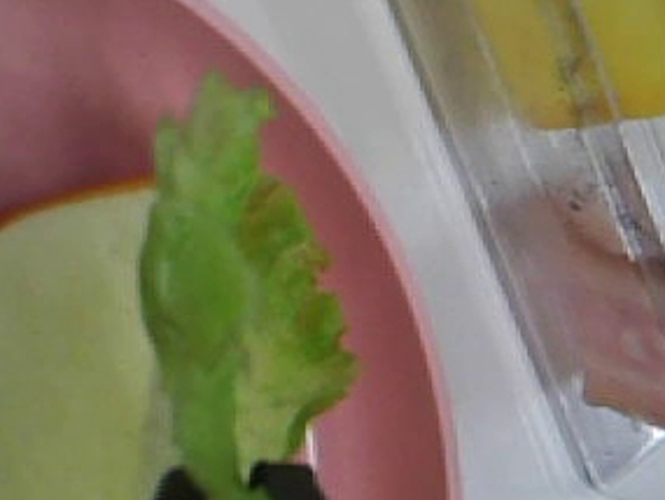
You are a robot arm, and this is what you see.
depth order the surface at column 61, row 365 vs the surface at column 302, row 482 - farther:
The surface at column 61, row 365
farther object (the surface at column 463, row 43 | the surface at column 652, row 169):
The surface at column 652, row 169
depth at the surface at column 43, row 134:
0.203m
